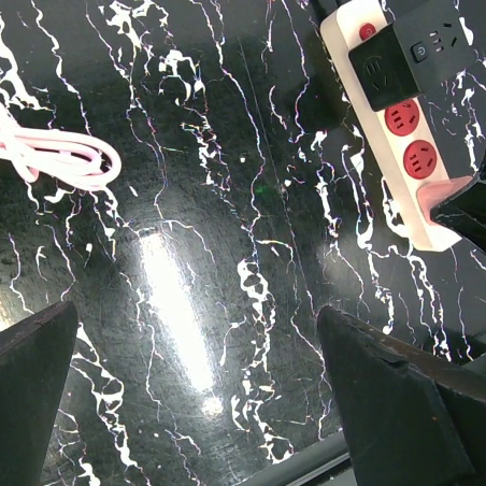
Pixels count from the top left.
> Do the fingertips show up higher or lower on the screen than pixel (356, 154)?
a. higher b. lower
b
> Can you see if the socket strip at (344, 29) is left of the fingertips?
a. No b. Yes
a
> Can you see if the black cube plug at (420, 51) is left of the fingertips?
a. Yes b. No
b
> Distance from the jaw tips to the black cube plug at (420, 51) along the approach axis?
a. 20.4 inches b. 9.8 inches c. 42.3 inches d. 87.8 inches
b
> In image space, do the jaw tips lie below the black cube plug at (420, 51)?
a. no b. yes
b
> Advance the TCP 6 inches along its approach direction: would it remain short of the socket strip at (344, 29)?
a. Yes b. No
a
